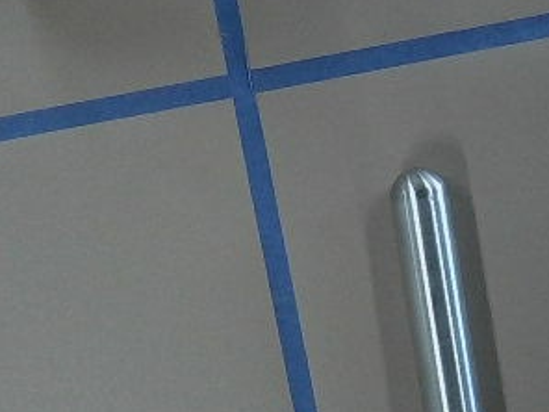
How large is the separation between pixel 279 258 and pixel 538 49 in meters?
0.140

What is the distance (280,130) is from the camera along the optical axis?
363mm

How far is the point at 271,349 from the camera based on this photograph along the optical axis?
0.369 metres

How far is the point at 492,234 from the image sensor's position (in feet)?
1.187

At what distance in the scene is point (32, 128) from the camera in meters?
0.367

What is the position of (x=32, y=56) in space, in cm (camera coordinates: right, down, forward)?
(-10.0, -6.2, 36.5)

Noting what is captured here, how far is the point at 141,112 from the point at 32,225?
6.6 cm

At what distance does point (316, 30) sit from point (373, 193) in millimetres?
72

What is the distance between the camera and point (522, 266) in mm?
362

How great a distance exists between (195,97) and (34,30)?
2.80 inches

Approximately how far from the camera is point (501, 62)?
35.7 centimetres

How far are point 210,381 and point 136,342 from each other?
1.41 inches

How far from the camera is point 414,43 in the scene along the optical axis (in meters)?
0.358

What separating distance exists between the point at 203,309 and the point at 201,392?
0.036m

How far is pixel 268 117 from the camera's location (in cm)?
36.3

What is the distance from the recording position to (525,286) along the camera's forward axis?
36.3cm

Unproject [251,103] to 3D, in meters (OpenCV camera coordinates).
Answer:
(-0.009, -0.043, 0.363)

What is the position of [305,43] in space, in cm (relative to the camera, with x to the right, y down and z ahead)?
(1.3, -6.7, 36.0)
